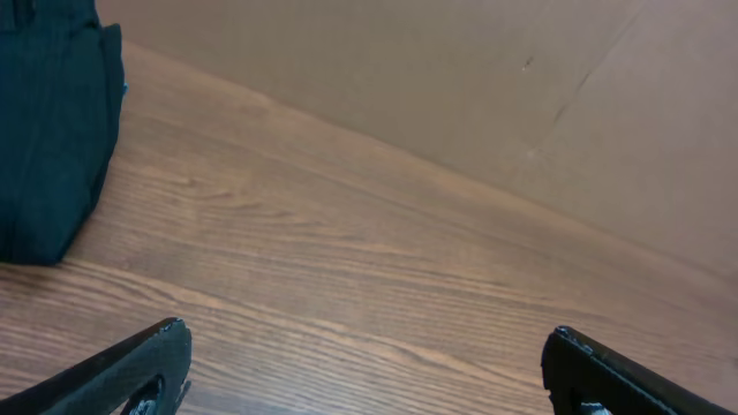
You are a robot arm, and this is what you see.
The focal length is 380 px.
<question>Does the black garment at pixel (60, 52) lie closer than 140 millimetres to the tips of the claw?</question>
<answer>No.</answer>
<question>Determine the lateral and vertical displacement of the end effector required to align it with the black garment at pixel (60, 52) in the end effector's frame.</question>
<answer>Left by 222 millimetres, up by 56 millimetres.</answer>
